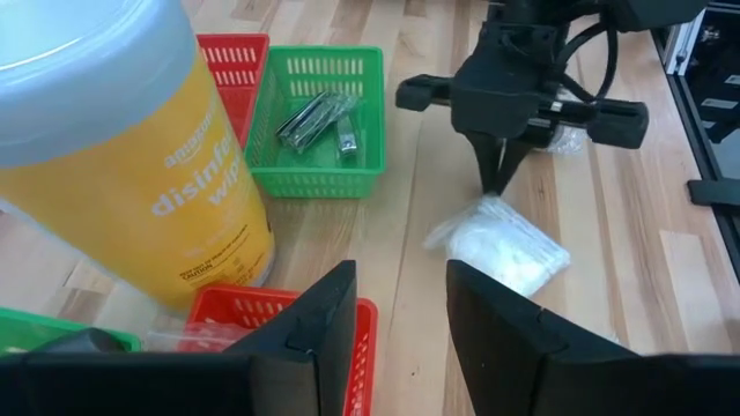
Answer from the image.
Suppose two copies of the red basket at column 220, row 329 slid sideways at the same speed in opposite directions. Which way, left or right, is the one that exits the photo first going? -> left
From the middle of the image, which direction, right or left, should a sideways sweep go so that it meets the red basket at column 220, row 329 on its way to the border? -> left
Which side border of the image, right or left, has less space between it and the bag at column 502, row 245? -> right
